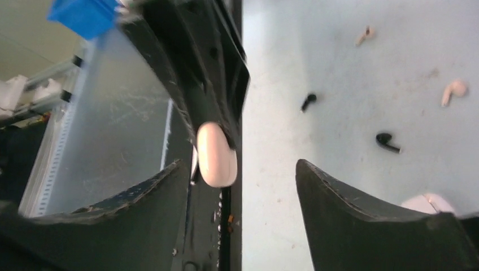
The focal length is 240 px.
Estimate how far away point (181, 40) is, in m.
0.19
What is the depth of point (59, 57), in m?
1.46
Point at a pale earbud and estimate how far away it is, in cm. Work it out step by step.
Location: (217, 156)
Edge pixels: (214, 122), (219, 187)
Span in the image = sqrt((219 - 214)^2 + (187 - 122)^2) = 65 px
Real span ≈ 5.1 cm
Distance = focal length * real span / span in the image = 240 * 5.1 / 65 = 18.8 cm
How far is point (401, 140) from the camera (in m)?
0.29
